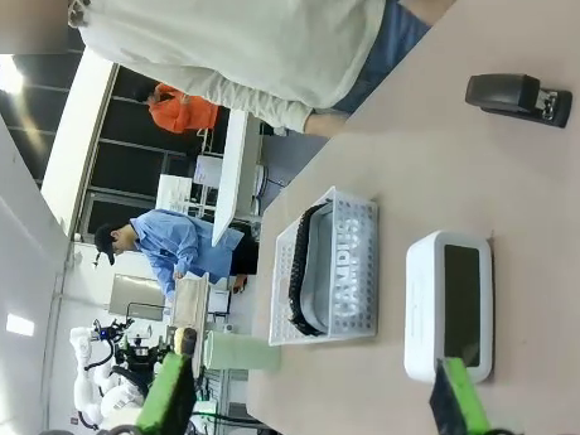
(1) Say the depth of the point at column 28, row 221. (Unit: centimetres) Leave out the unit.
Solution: 401.6
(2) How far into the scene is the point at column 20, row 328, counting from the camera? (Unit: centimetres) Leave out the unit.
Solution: 389.7
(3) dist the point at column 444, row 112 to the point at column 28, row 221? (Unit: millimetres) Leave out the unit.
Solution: 4471
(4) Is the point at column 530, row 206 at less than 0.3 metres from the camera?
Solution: no
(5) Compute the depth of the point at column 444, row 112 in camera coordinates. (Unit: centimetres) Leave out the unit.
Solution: 52.2
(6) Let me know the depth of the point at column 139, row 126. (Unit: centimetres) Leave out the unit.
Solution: 532.2
